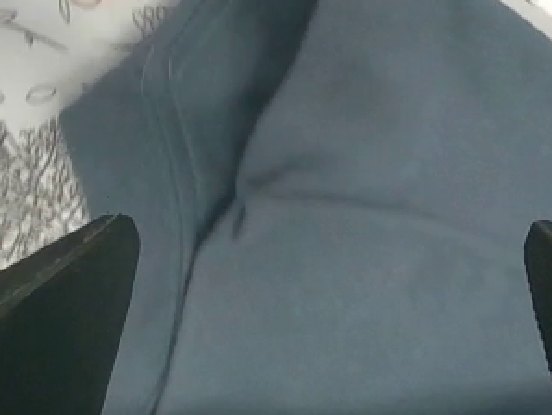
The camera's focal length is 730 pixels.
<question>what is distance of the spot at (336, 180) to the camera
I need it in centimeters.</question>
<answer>20.9 centimeters</answer>
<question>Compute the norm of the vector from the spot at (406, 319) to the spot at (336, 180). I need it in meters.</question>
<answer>0.063 meters</answer>
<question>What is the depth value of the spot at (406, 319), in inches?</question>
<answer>9.6 inches</answer>
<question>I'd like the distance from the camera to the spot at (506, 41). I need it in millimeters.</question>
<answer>190 millimeters</answer>
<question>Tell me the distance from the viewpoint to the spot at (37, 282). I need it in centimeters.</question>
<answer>10.9 centimeters</answer>
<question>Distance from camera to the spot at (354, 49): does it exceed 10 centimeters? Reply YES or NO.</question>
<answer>YES</answer>
